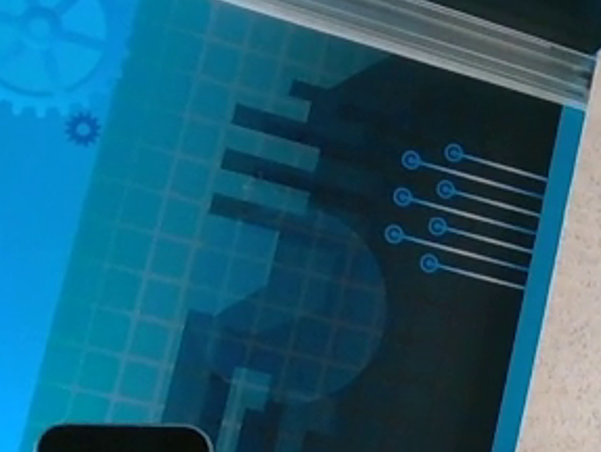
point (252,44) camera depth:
790 millimeters
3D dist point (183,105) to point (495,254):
322 millimeters
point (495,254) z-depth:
784 millimeters
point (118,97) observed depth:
767 millimeters
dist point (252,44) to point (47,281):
284 millimeters
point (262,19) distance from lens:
796 millimeters
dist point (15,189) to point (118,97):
122 millimeters
